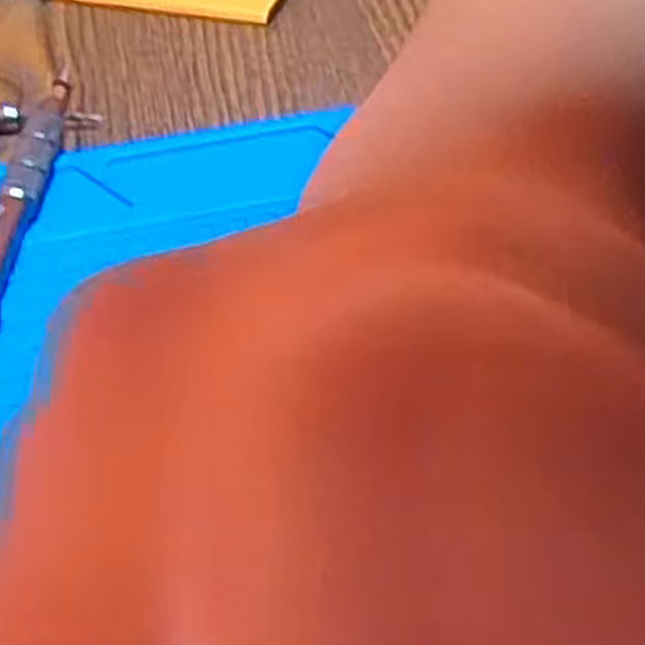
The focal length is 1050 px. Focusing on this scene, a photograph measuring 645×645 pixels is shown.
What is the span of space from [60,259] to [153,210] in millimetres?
26

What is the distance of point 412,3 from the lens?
1.114ft

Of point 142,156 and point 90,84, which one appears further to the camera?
point 90,84

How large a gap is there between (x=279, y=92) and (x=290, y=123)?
2.7 centimetres

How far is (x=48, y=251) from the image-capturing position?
0.25 metres

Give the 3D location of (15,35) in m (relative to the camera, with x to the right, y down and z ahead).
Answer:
(-0.097, -0.090, 0.331)

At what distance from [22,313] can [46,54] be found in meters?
0.12

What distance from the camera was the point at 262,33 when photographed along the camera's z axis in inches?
12.89

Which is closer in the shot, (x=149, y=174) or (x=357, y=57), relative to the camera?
(x=149, y=174)

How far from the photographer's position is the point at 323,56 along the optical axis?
31.5 centimetres

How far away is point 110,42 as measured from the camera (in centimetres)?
32.7

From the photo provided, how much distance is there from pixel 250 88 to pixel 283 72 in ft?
0.04

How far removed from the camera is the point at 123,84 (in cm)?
31.0

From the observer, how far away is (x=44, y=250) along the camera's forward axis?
25.4 centimetres

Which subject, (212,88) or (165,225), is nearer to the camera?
(165,225)

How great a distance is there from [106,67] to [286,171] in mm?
81

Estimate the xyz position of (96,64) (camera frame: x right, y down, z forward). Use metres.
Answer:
(-0.068, -0.078, 0.318)

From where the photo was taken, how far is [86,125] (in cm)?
29.3

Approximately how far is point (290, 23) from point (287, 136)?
2.63 inches

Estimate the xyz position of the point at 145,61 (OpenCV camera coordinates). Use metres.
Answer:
(-0.054, -0.079, 0.319)

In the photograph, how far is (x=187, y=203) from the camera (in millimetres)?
260
